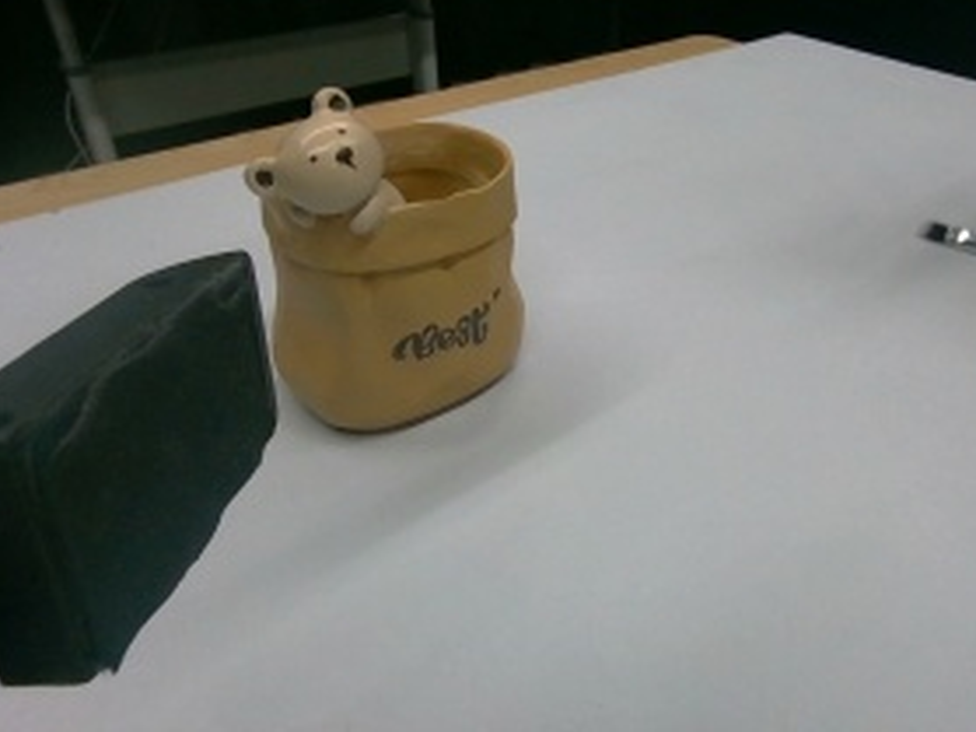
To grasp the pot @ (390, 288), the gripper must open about 7.2 centimeters.
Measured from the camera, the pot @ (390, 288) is 22.2 centimeters away.
